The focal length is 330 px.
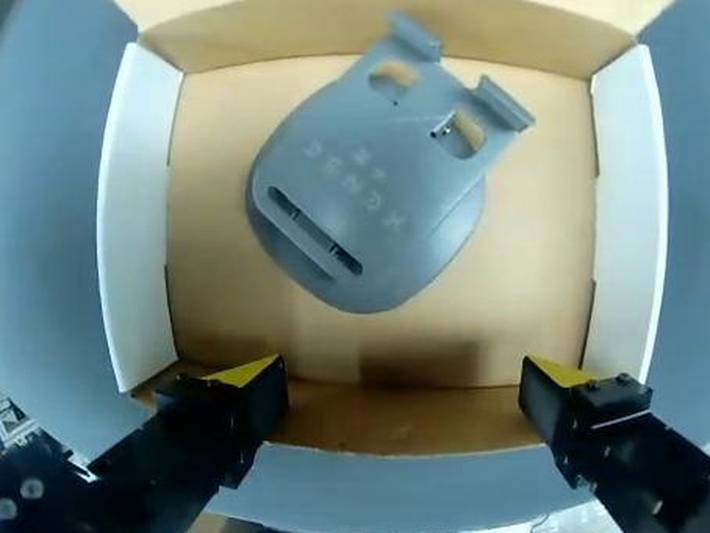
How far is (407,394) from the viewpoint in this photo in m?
0.137

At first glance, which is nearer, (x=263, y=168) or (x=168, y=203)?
(x=263, y=168)

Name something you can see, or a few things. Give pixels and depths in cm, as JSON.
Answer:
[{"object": "grey metal phone stand", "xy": [365, 189], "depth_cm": 11.6}]

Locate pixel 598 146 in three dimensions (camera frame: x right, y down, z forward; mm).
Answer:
(105, -53, 108)

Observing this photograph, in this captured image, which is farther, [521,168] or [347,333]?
[347,333]

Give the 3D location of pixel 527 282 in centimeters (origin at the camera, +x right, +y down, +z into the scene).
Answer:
(7.2, 0.7, 12.4)

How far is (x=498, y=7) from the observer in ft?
0.263

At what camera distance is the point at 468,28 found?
3.84 inches

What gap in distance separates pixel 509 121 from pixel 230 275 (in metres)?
0.136

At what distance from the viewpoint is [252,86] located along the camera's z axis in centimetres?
13.6

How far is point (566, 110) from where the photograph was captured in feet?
0.367

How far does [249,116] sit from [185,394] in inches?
4.75

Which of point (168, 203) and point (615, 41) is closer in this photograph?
point (615, 41)

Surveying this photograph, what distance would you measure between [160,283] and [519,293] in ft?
0.570

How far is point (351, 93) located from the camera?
0.112 meters

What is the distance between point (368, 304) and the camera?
0.129 meters

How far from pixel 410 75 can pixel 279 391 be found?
130 millimetres

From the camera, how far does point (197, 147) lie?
0.144 meters
